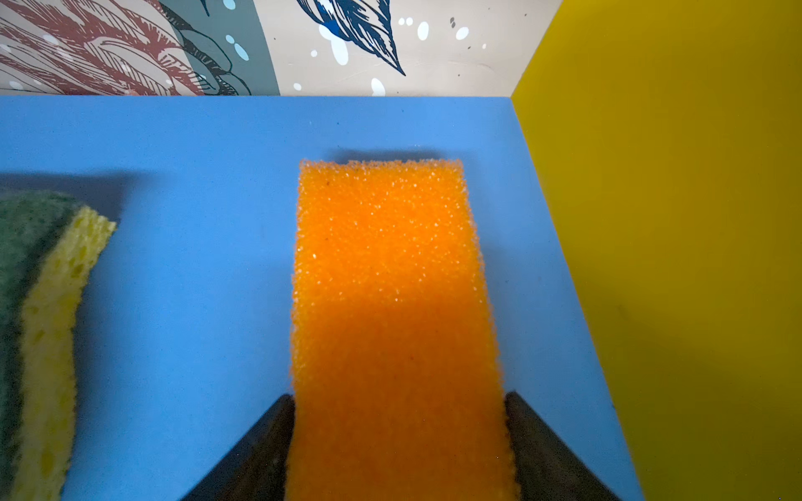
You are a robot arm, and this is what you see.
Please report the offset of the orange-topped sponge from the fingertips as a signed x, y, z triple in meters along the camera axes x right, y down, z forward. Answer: (0.001, 0.001, -0.011)
